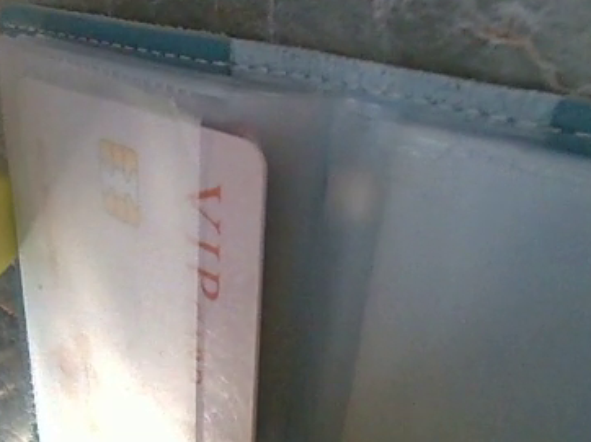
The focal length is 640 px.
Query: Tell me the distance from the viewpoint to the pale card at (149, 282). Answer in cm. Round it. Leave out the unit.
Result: 9
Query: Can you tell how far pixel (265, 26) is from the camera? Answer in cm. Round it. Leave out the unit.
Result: 9
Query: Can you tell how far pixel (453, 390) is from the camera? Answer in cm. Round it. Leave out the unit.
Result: 8
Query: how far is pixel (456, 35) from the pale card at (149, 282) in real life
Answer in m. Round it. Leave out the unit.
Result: 0.05
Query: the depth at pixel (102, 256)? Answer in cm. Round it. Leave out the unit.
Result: 10
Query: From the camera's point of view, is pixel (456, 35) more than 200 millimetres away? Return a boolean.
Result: False
